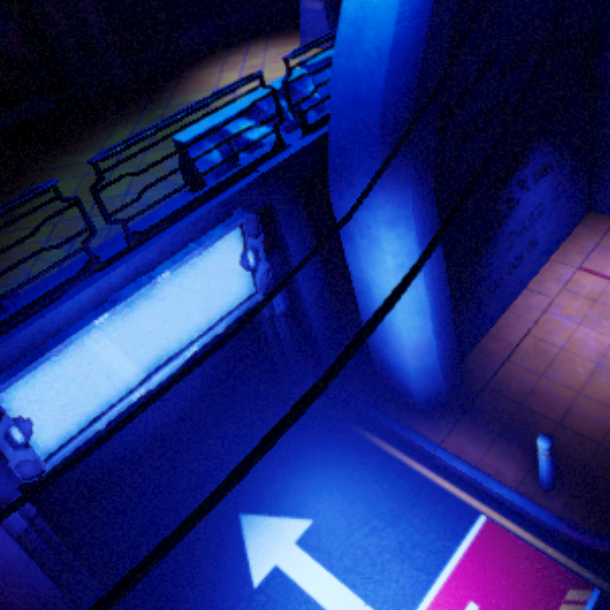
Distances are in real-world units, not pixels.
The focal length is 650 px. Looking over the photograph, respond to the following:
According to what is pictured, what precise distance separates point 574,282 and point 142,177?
8256 mm

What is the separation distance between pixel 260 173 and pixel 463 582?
624 centimetres

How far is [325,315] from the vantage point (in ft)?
36.7

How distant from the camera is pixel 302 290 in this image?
416 inches

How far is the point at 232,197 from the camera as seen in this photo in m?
8.90

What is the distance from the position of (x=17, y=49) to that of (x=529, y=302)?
10.9 m

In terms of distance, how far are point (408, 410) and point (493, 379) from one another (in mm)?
1567

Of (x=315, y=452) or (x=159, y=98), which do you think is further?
(x=159, y=98)

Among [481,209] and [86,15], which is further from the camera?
[86,15]

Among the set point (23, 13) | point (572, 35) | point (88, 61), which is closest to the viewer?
point (572, 35)

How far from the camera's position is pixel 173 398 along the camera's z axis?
426 inches

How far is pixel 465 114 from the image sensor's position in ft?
29.9

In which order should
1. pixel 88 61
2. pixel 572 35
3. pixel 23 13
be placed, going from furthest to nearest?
1. pixel 88 61
2. pixel 23 13
3. pixel 572 35

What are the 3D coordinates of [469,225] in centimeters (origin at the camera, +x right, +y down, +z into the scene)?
(271, -131, 1031)

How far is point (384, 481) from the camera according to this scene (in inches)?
425

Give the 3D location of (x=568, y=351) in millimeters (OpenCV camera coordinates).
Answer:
(4713, 810, 11284)

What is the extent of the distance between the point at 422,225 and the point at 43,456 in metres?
5.33

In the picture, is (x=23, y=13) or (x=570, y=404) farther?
(x=23, y=13)

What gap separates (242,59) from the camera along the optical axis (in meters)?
13.6

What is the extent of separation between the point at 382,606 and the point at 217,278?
492 cm

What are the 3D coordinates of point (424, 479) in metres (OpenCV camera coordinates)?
(1.94, 2.64, 10.62)

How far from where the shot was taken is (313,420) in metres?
12.0

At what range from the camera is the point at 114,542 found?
439 inches
